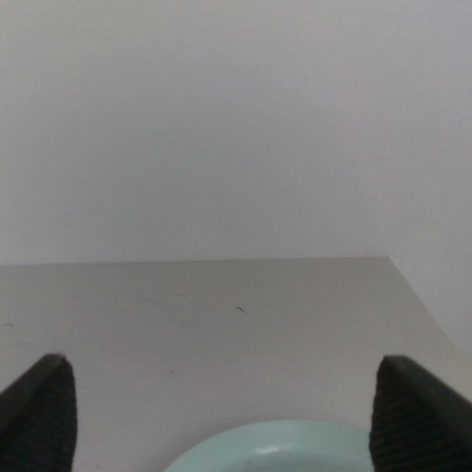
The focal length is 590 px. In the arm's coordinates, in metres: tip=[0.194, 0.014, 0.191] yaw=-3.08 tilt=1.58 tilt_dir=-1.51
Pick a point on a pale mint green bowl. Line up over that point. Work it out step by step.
Pale mint green bowl: pixel (287, 445)
Spot straight below the gripper: below the picture
Error right in the picture ≈ 0.045 m
Error up in the picture ≈ 0.201 m
Picture right, in the arm's axes = (cos(yaw), sin(yaw)) = (cos(-3.08), sin(-3.08)) = (-0.998, -0.062)
Picture up, in the arm's axes = (-sin(yaw), cos(yaw)) = (0.062, -0.998)
Move = error right * picture right + error up * picture up = 0.045 * (-0.998, -0.062) + 0.201 * (0.062, -0.998) = (-0.032, -0.203) m
Target = tip + move = (0.194, 0.014) + (-0.032, -0.203) = (0.162, -0.189) m
Length of the move = sqrt((-0.032)^2 + (-0.203)^2) = 0.206 m
Lined up before the move (within 0.02 m)? 0.206 >= 0.02, so no
